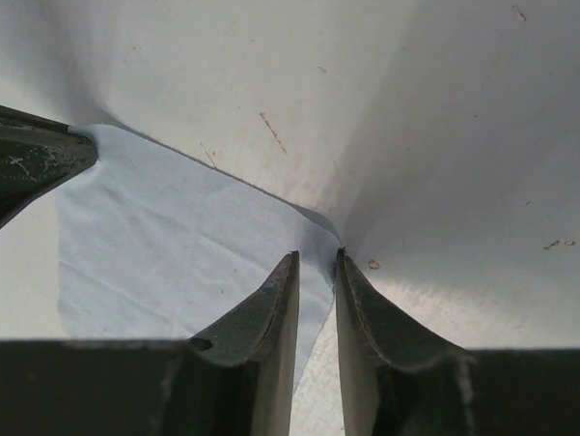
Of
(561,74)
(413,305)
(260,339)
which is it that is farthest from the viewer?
(413,305)

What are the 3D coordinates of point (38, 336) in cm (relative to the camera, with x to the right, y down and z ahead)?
(-15.0, 7.1, 26.0)

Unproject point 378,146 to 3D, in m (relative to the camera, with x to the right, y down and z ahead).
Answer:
(0.028, -0.022, 0.129)

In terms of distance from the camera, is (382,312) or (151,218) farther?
(151,218)

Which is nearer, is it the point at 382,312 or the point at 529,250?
the point at 382,312

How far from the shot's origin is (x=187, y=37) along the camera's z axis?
0.464ft

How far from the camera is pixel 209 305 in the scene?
0.188 m

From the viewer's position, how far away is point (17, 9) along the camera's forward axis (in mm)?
166

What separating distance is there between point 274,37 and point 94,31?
0.073 m

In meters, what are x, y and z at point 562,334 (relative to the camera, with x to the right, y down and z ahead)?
(0.088, 0.037, 0.127)

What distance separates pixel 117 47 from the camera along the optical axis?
6.08 inches

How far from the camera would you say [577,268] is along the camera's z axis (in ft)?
0.387

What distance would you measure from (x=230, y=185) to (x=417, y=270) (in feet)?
0.245

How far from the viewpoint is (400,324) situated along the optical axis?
0.275 ft

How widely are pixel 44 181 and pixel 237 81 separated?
0.274ft

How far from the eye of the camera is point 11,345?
0.116 feet

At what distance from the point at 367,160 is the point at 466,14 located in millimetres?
49

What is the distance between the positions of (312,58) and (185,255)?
0.099 metres

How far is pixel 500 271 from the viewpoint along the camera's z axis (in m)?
0.128

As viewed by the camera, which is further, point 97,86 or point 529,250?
point 97,86

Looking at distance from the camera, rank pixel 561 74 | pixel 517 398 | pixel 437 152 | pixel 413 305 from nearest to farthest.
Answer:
1. pixel 517 398
2. pixel 561 74
3. pixel 437 152
4. pixel 413 305

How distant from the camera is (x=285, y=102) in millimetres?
136

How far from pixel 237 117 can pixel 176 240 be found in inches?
2.52
